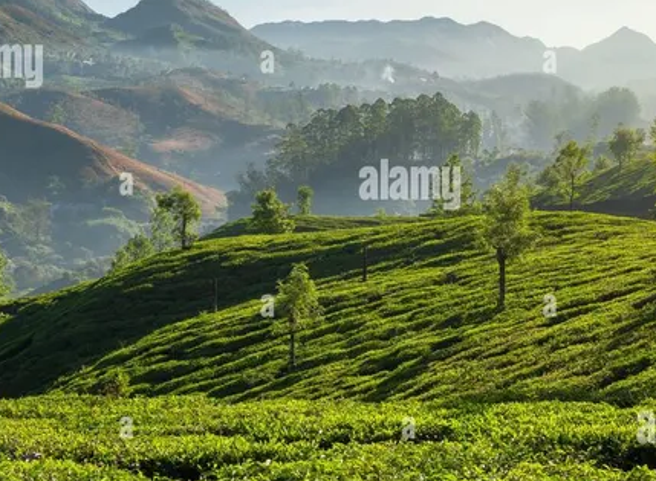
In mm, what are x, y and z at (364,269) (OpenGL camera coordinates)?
(4562, -3457, -78558)

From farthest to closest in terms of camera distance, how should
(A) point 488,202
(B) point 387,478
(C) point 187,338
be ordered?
1. (C) point 187,338
2. (A) point 488,202
3. (B) point 387,478

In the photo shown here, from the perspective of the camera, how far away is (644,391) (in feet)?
85.2

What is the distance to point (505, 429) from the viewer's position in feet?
67.3

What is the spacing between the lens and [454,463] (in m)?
17.1

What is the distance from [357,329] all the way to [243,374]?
11014 millimetres

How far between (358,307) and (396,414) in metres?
40.7

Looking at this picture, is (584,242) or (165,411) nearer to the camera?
(165,411)

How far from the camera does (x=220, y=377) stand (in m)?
54.3

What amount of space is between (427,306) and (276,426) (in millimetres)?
37546

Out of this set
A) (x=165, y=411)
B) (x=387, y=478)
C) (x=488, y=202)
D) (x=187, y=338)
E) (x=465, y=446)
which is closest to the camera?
(x=387, y=478)

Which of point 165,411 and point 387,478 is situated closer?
point 387,478

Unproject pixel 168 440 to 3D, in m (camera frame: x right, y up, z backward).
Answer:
(-4.96, -6.39, -22.01)

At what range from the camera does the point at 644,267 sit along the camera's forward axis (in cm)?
5242

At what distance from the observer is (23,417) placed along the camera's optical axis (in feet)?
101

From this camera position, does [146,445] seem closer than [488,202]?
Yes

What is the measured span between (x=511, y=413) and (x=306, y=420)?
7.51 metres

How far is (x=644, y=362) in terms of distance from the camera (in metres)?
30.9

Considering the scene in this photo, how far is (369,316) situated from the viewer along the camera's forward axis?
200 feet

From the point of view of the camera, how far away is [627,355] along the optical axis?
32486 mm

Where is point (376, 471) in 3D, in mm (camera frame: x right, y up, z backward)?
(1264, -5748, -16526)

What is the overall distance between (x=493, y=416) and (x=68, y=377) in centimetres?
5448

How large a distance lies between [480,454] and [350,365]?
30.4m
